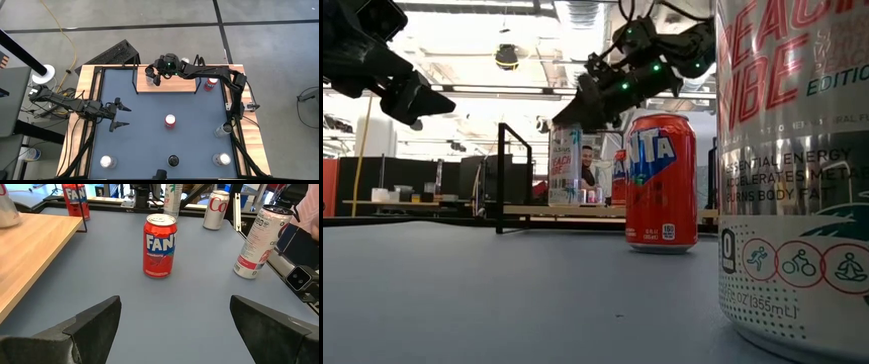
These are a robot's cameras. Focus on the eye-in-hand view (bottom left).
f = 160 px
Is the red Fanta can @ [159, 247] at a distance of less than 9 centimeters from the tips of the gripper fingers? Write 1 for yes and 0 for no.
0

